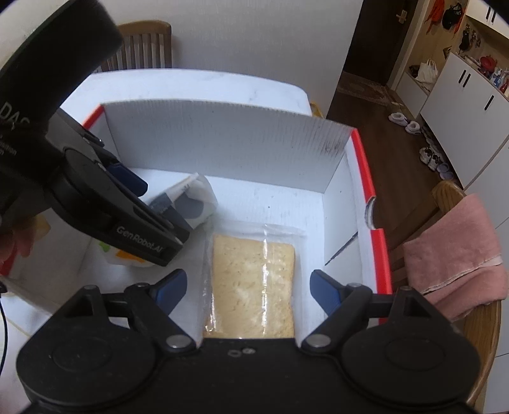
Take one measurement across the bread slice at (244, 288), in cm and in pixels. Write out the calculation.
Real span: about 7.2 cm
Edges: (212, 285), (291, 293)
Span in the image = sqrt((291 - 212)^2 + (293 - 285)^2) = 79 px
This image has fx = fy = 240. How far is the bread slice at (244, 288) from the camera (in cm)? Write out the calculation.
Depth = focal length * real span / span in the image = 240 * 7.2 / 79 = 21.9 cm
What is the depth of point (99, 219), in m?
0.10
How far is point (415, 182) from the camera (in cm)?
146.3
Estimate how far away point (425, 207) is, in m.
0.41
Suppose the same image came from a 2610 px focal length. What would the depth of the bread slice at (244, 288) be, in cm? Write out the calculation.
Depth = focal length * real span / span in the image = 2610 * 7.2 / 79 = 237.9 cm
